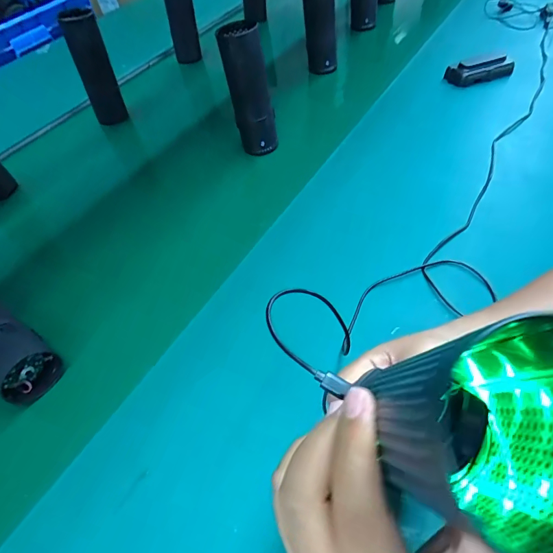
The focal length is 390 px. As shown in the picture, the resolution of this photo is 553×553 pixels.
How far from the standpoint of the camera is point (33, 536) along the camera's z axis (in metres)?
0.309

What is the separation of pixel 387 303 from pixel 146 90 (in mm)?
742

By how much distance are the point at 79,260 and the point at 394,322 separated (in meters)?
0.549

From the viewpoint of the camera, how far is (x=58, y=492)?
0.328m

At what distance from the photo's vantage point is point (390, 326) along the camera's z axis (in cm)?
38.5

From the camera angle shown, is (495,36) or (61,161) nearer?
(61,161)

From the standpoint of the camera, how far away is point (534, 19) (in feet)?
2.548

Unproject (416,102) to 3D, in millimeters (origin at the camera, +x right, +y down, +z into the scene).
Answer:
(225, -279, 631)

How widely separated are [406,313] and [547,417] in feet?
0.916

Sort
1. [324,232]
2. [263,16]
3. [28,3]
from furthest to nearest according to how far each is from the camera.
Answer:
1. [28,3]
2. [263,16]
3. [324,232]

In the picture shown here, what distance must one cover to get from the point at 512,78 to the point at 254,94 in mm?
440

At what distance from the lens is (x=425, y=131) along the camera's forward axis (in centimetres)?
58.1

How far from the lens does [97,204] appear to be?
70.6 cm

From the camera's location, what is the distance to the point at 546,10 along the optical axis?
0.777 meters

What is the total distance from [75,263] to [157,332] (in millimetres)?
184

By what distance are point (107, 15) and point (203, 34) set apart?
519mm

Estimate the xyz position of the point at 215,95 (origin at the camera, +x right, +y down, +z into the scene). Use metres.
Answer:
(-0.140, -0.417, 0.903)

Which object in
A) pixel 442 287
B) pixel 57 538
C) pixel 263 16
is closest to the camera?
pixel 57 538

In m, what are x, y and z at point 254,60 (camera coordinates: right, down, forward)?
(-0.029, -0.278, 0.505)

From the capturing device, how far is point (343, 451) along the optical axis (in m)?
0.139

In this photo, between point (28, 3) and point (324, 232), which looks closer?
point (324, 232)

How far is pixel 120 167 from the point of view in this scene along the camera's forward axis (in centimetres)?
72.6

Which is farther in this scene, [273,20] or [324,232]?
[273,20]
